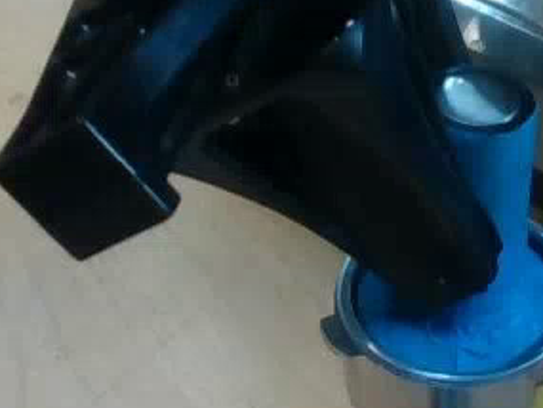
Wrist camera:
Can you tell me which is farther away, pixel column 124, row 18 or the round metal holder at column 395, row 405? round metal holder at column 395, row 405
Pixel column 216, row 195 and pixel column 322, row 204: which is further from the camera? pixel column 216, row 195
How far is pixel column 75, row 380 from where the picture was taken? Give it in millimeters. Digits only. 328
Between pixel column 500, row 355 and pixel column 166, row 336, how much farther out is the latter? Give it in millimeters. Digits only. 77
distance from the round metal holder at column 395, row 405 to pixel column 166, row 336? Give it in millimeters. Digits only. 88
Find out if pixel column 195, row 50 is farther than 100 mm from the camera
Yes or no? yes
